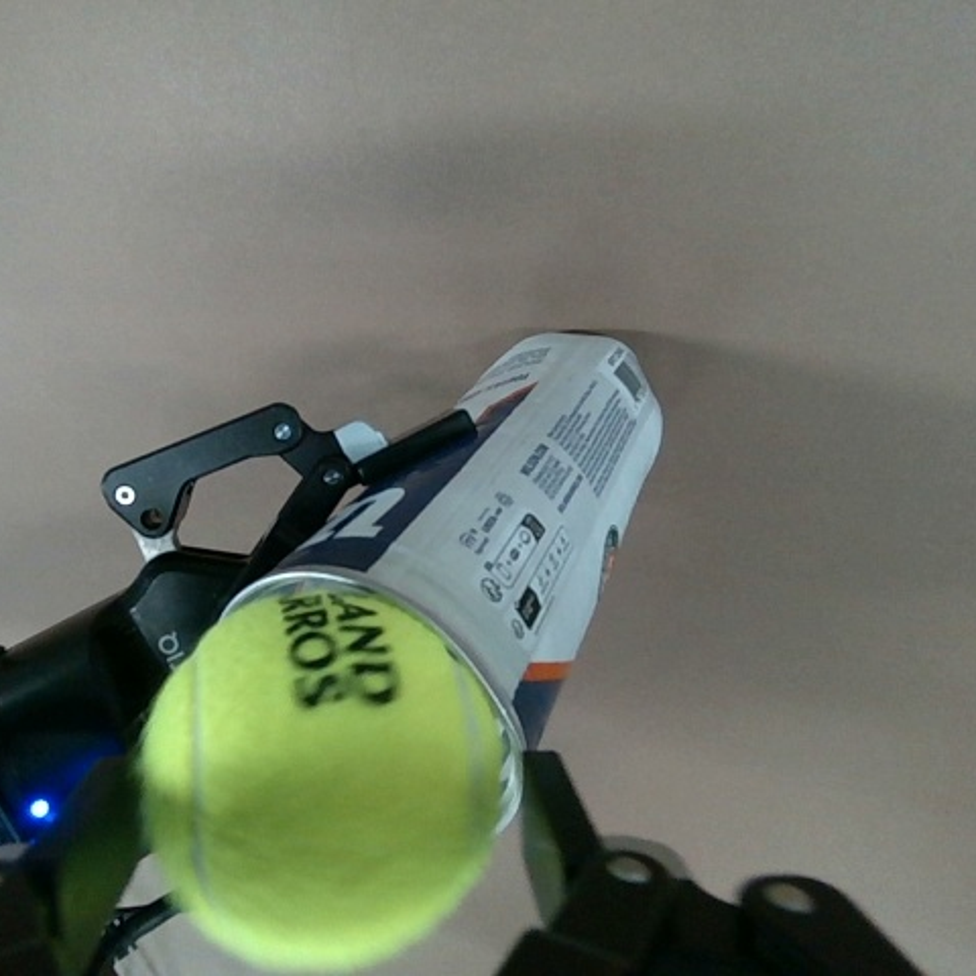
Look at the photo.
Is the gripper going to be short of the ball can seen at (529, 519) even after moving 2 in in the direction it points? Return JSON.

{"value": false}

Estimate depth: the tennis ball seen at (326, 785). [inches] Return JSON.

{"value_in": 5.1}

To aim at the ball can seen at (529, 519), where should the TCP go, across and up or down in inches? Return JSON. Count left and down as positive.

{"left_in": -1.8, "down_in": -2.0}

